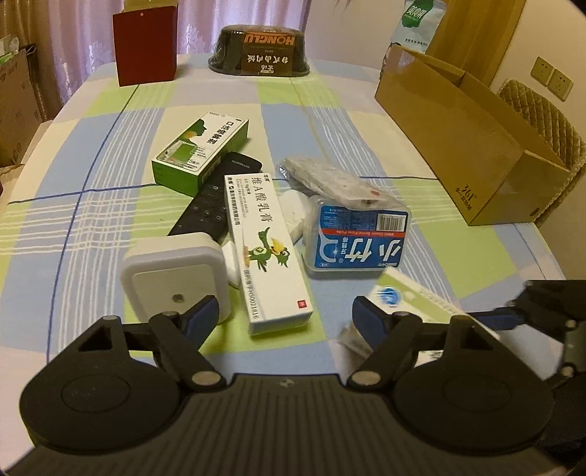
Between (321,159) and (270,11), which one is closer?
(321,159)

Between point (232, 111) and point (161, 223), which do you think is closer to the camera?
point (161, 223)

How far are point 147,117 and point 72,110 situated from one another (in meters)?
0.169

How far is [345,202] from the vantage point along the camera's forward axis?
17.7 centimetres

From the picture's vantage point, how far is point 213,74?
0.431 metres

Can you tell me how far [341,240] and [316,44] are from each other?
1.224 meters

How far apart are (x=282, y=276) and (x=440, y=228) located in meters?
0.222

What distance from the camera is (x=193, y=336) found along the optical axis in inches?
4.02

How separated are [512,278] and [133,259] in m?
0.390

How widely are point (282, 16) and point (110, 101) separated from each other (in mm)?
1168

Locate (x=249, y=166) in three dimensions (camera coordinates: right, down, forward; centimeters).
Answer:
(-3.7, -6.7, 26.7)

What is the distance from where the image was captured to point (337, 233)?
0.634 ft

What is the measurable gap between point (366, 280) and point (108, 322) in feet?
0.637

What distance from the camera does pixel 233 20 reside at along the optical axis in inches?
41.14

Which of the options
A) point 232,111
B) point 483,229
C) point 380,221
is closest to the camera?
point 380,221

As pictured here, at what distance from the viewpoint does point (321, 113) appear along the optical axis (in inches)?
15.43

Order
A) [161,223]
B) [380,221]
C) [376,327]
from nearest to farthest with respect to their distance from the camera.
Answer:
[376,327]
[380,221]
[161,223]

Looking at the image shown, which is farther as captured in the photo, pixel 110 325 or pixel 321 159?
pixel 321 159

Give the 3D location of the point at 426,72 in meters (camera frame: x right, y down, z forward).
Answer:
(0.210, -0.244, 0.321)

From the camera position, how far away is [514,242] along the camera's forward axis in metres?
0.296

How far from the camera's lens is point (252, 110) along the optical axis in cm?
36.3

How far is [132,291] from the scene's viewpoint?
13.5 centimetres

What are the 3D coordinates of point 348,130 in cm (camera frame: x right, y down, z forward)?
(9.0, -15.2, 37.5)
